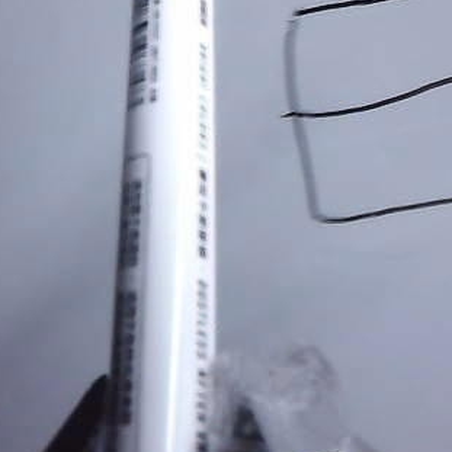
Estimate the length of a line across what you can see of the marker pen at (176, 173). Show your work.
True size ≈ 1.4 cm
Edges: (123, 171), (214, 176)
Size in pixels = √((214 − 123)² + (176 − 171)²) = 91 px
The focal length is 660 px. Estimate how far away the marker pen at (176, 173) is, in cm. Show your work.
Depth = focal length × true size / size in pixels = 660 × 1.4 / 91 = 10.2 cm
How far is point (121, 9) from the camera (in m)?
0.330
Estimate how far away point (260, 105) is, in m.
0.329
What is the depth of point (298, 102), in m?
0.322
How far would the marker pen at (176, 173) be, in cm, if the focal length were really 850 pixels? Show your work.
Depth = focal length × true size / size in pixels = 850 × 1.4 / 91 = 13.1 cm
